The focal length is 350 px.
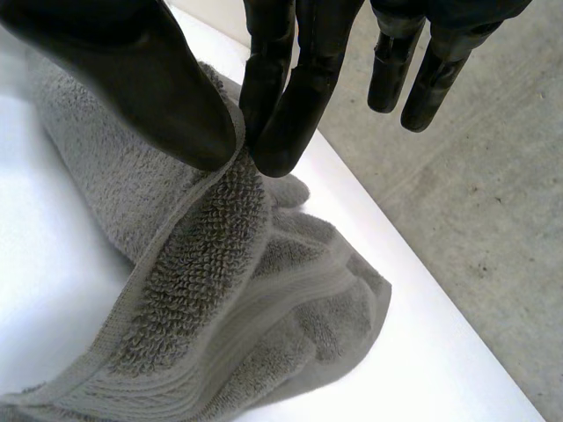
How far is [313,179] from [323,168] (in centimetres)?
7.1

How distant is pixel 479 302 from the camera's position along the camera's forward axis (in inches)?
22.78

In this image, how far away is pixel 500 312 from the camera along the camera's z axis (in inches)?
22.03

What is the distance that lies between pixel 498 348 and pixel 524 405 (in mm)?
81

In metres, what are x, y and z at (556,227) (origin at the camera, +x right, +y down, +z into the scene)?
(0.421, 0.029, 0.520)

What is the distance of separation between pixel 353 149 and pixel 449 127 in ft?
0.638

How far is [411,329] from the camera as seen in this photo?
0.476 m

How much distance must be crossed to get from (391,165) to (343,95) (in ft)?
0.660

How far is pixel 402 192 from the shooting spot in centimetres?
67.5

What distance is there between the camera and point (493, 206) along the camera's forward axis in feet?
1.887

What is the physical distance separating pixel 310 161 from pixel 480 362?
16.78 inches

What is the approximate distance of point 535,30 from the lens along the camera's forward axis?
55.0 centimetres

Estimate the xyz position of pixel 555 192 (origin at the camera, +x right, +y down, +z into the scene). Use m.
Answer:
(0.422, -0.023, 0.522)

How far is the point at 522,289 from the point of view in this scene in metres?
0.542

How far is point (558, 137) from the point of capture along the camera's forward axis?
52.4 centimetres

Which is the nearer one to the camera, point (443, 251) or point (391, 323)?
point (391, 323)

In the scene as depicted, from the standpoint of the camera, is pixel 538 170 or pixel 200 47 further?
pixel 200 47

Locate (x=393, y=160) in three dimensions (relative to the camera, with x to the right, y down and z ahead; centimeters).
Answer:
(22.9, -9.5, 69.0)

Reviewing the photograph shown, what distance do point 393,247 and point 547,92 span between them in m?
0.339

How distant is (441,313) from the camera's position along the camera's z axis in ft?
1.815

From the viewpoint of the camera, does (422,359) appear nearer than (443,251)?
Yes
